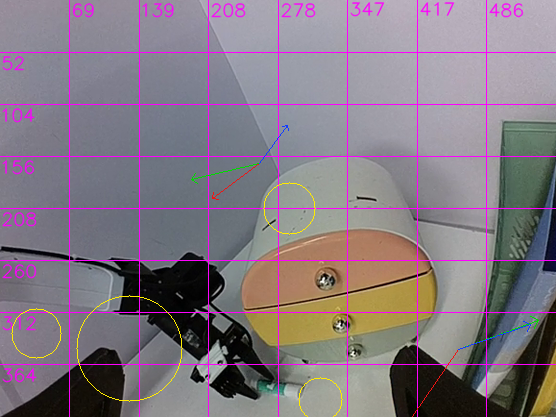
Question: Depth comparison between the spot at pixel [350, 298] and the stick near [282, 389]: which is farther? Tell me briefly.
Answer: The stick near [282, 389] lies farther out.

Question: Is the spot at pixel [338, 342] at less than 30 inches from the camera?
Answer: Yes

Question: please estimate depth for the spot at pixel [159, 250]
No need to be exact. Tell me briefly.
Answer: It's roughly 25 inches from the lens.

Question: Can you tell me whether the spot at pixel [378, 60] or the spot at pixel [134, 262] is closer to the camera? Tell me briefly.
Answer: The spot at pixel [134, 262], I think.

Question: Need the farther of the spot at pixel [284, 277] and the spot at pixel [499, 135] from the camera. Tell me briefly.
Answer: The farther one is the spot at pixel [499, 135].

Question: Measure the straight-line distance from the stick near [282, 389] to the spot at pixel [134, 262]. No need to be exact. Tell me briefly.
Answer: Estimated: 11 inches.

